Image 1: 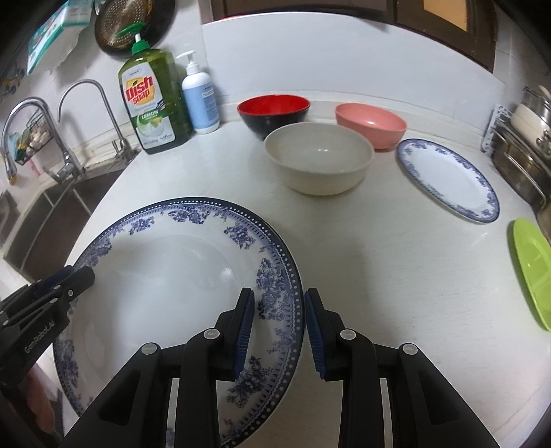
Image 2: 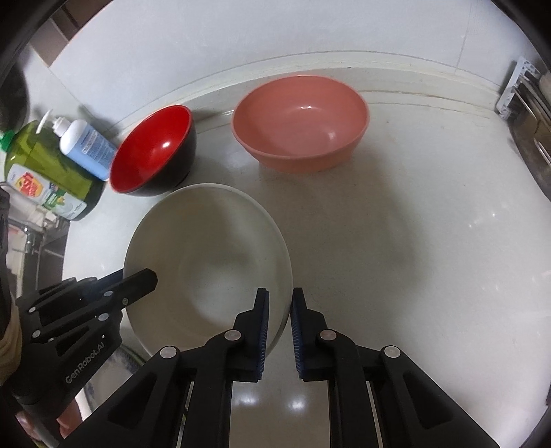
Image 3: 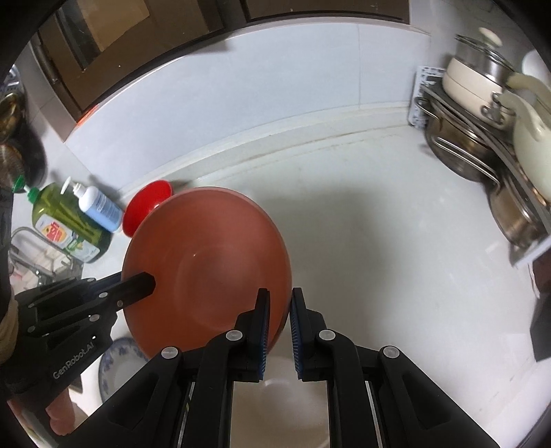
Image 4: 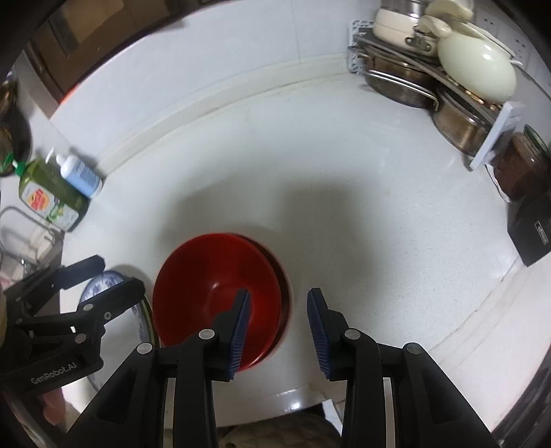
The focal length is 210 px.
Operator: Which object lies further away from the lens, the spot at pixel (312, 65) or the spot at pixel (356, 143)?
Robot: spot at pixel (312, 65)
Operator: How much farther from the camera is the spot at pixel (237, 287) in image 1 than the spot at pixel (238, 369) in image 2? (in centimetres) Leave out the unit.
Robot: 7.8
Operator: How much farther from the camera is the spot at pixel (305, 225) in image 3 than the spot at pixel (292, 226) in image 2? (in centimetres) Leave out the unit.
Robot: 11.9
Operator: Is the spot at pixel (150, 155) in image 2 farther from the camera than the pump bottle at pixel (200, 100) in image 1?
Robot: no
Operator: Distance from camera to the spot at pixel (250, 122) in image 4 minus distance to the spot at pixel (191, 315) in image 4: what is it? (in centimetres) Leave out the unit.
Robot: 17.3
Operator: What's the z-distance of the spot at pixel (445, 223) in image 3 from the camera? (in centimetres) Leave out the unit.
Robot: 26.1
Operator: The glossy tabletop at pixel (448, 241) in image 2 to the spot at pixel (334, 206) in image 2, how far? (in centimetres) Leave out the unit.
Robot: 11.9
